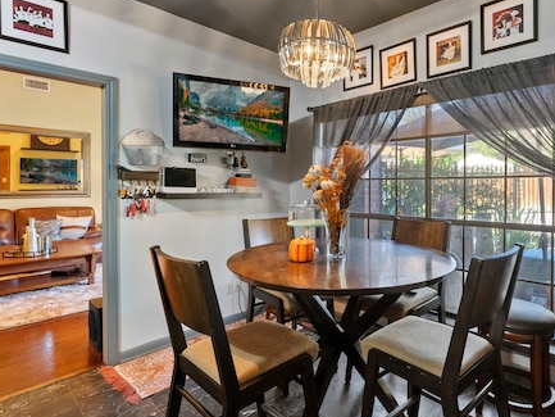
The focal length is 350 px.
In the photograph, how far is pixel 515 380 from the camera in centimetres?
210

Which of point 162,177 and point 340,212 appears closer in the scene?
point 340,212

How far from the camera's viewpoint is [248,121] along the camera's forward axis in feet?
10.7

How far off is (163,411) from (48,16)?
8.46 feet

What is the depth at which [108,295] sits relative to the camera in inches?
110

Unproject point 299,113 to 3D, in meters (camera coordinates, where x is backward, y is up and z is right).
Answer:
(-3.68, 1.02, 0.26)

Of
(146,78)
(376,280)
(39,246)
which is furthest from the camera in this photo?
(39,246)

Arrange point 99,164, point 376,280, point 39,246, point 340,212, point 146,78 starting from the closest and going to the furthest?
1. point 376,280
2. point 340,212
3. point 146,78
4. point 39,246
5. point 99,164

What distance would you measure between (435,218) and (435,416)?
1.37 metres

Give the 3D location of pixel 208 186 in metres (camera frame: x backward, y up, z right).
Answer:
(-3.33, 0.21, -0.61)

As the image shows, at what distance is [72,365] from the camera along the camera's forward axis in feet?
9.36

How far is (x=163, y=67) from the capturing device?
295cm

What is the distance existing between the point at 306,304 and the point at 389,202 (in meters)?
1.57

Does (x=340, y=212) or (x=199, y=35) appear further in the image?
(x=199, y=35)

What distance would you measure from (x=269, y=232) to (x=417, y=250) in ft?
4.07

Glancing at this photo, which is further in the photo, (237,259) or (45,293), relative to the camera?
(45,293)

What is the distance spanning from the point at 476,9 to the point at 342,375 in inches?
108

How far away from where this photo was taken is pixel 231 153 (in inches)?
133

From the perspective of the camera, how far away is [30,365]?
114 inches

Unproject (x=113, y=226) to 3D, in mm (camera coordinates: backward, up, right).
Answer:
(-2772, -126, -1179)

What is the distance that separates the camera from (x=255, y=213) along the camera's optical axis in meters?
3.61

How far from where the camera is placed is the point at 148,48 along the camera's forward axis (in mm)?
2869

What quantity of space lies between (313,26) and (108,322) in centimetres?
251
